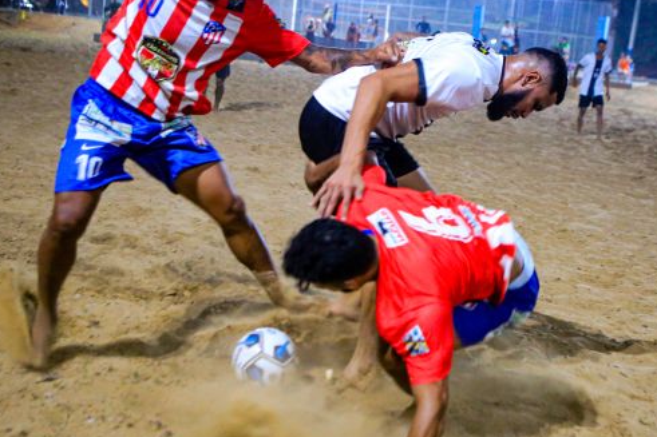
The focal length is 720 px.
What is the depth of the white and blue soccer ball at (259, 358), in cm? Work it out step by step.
Edges: (231, 354), (295, 354)
Actual size ≈ 30.7 cm
Apparent size = 295 - 231 = 64 px
Distance from the camera = focal length × actual size / apparent size = 720 × 30.7 / 64 = 345.4 cm
